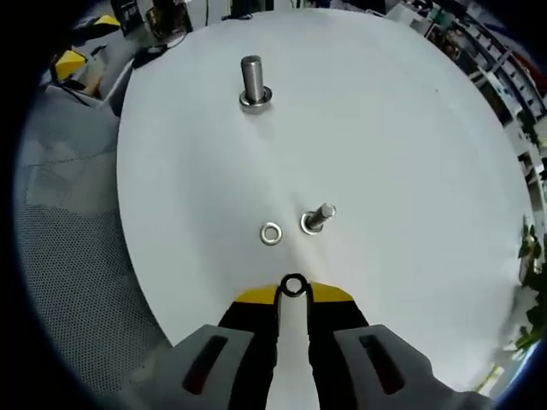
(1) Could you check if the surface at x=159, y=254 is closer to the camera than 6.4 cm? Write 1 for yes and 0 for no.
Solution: 0
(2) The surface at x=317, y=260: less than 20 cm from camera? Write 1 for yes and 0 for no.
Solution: 1
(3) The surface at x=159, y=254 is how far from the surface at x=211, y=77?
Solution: About 24.4 cm.
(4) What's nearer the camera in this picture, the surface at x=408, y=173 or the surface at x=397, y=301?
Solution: The surface at x=397, y=301.
